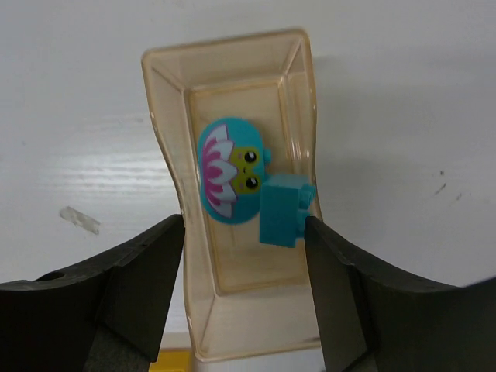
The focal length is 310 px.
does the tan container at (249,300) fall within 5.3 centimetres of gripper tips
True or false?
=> False.
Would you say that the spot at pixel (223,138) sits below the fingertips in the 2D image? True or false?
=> False.
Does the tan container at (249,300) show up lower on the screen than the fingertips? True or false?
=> True.
